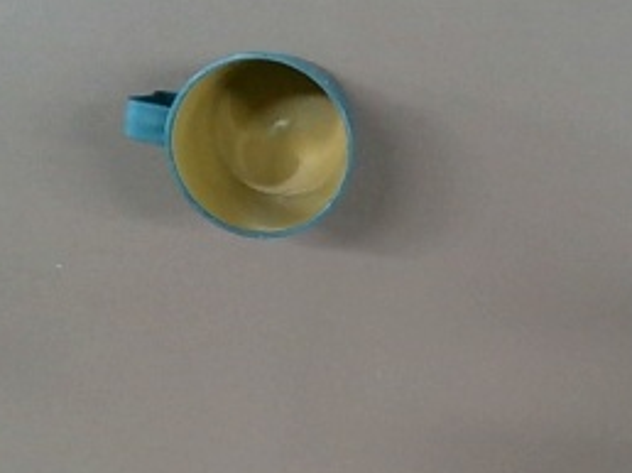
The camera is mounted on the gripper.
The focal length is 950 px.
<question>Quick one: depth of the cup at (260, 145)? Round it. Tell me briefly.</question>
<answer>Maybe 0.52 metres.</answer>
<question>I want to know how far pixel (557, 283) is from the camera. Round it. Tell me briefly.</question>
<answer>The depth is 0.52 metres.</answer>
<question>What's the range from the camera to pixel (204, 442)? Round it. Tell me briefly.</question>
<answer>I'd say 0.56 metres.</answer>
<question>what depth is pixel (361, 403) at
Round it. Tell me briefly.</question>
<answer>0.55 metres from the camera.</answer>
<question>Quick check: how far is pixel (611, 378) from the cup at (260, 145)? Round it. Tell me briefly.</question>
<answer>Approximately 0.24 metres.</answer>
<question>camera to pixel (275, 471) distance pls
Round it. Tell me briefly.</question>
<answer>Estimated at 0.56 metres.</answer>
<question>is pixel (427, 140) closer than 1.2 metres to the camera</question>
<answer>yes</answer>
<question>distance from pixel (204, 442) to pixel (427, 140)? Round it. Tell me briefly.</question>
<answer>It's about 0.22 metres.</answer>
